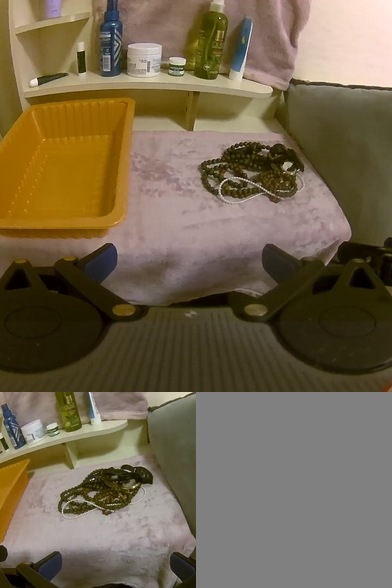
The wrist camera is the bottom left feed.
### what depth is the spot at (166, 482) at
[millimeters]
336 millimeters

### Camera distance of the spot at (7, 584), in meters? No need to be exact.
0.06 meters

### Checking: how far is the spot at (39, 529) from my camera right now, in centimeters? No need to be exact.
32 centimeters

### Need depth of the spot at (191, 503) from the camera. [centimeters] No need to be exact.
25 centimeters

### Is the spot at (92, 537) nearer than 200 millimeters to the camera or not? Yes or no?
no

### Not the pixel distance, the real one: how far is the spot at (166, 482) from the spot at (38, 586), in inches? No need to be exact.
13 inches

